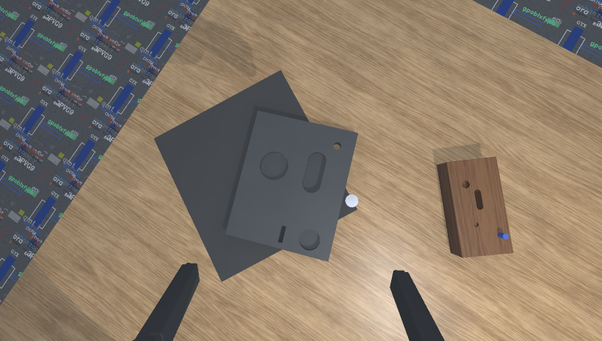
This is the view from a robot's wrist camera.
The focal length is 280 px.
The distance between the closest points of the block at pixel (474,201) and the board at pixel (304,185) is 0.13 meters.
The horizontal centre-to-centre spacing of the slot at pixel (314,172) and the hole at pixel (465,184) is 0.22 meters.
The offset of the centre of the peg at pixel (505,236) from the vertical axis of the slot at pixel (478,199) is 0.06 meters.
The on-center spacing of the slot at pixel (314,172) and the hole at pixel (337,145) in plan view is 0.05 meters.
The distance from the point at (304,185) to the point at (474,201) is 0.24 meters.
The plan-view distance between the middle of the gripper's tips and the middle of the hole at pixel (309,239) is 0.02 meters.
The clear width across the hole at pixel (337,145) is 0.01 meters.
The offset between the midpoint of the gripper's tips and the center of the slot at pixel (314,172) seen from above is 0.08 meters.
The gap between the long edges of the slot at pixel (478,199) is 0.01 meters.
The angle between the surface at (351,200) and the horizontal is 0 degrees.
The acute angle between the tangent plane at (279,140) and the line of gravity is 90 degrees.
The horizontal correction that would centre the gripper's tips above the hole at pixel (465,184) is 0.23 meters.
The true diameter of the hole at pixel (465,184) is 0.01 meters.
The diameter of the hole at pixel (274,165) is 0.04 meters.
